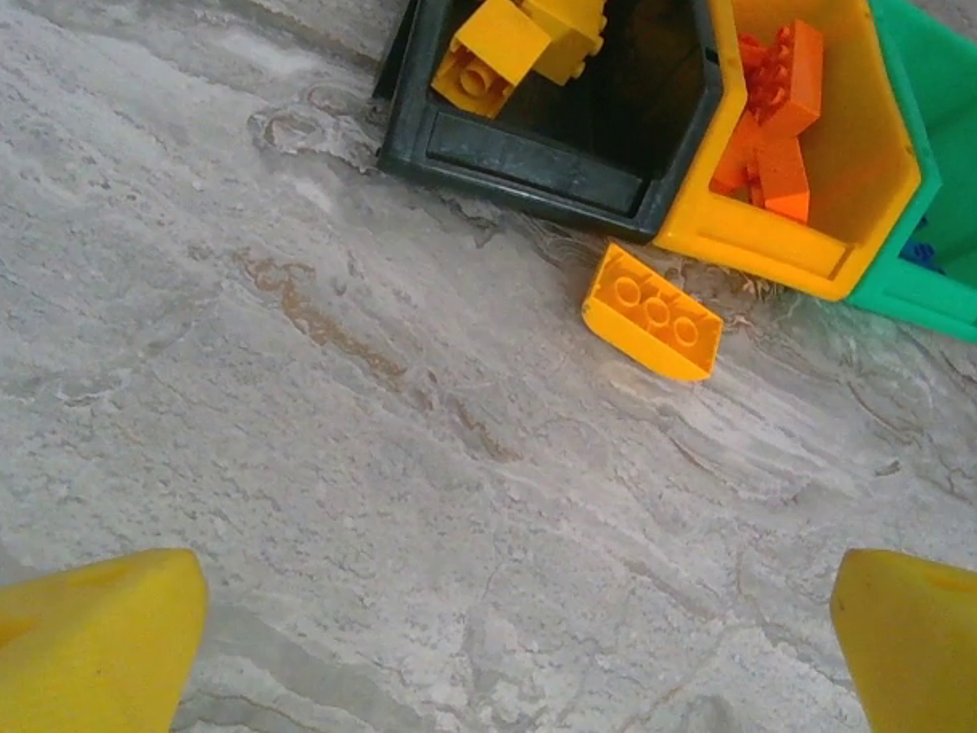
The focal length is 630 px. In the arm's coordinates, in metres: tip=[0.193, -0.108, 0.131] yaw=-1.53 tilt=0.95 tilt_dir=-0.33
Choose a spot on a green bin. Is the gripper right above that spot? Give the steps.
Green bin: at (940, 291)
Where the gripper would land: (339, 605)
Offset right in the picture ~ 0.295 m
Offset up in the picture ~ 0.159 m
Picture right, in the arm's axes = (cos(yaw), sin(yaw)) = (cos(-1.53), sin(-1.53)) = (0.041, -0.999)
Picture up, in the arm's axes = (-sin(yaw), cos(yaw)) = (0.999, 0.041)
Move = offset right * picture right + offset up * picture up = 0.295 * (0.041, -0.999) + 0.159 * (0.999, 0.041) = (0.171, -0.288) m
Target = tip + move = (0.193, -0.108) + (0.171, -0.288) = (0.364, -0.396) m
Length of the move = sqrt(0.171**2 + (-0.288)**2) = 0.335 m
Lined up (within 0.02 m)? 0.335 >= 0.02, so no
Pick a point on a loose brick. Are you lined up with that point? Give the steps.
Loose brick: at (649, 312)
Where the gripper would land: (339, 605)
Offset right in the picture ~ 0.117 m
Offset up in the picture ~ 0.119 m
Picture right, in the arm's axes = (cos(yaw), sin(yaw)) = (cos(-1.53), sin(-1.53)) = (0.041, -0.999)
Picture up, in the arm's axes = (-sin(yaw), cos(yaw)) = (0.999, 0.041)
Move = offset right * picture right + offset up * picture up = 0.117 * (0.041, -0.999) + 0.119 * (0.999, 0.041) = (0.124, -0.112) m
Target = tip + move = (0.193, -0.108) + (0.124, -0.112) = (0.317, -0.220) m
Length of the move = sqrt(0.124**2 + (-0.112)**2) = 0.167 m
Lined up (within 0.02 m)? 0.167 >= 0.02, so no
